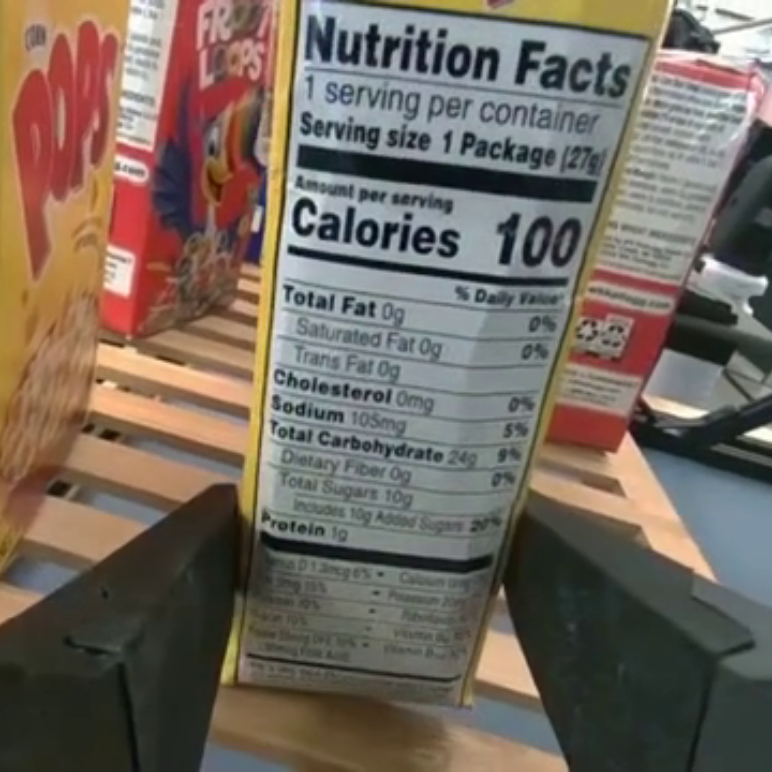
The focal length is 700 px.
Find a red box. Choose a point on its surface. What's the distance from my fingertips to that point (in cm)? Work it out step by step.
Where the fingertips would meet: at (370, 514), depth ≈ 11.0 cm
Red box: at (693, 125), depth ≈ 19.0 cm
Ahead = object depth − fingertip depth = 19.0 − 11.0 = 8.0 cm
Right of the fingertips ≈ 9.7 cm
Down from the fingertips ≈ -9.3 cm
Straight-line distance = √(ahead² + right² + down²) = √(8.0² + 9.7² + (-9.3)²) = 15.6 cm
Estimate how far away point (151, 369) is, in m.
0.22
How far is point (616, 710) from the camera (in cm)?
7.1
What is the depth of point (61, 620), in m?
0.06
